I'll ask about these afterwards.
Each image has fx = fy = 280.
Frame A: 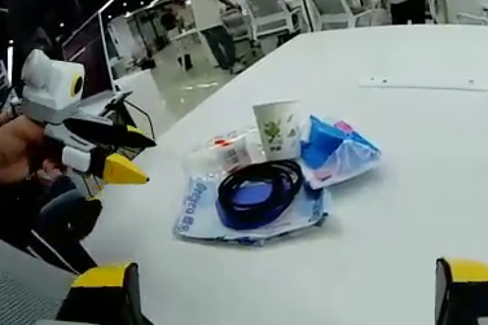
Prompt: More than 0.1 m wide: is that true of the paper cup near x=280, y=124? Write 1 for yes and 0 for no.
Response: 0

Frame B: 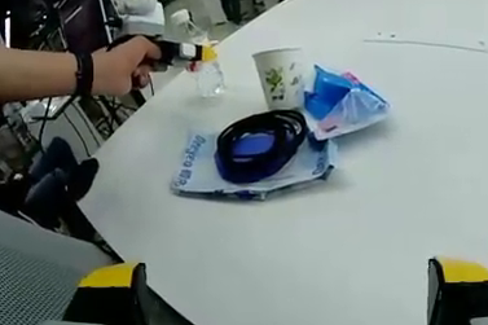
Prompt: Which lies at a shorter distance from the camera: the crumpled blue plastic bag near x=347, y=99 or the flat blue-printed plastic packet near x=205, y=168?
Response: the crumpled blue plastic bag

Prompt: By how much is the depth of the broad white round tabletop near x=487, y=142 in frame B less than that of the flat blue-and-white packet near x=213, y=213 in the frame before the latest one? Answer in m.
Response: 0.10 m

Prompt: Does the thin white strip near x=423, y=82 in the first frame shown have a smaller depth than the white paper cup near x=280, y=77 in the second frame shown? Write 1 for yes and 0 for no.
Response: 0

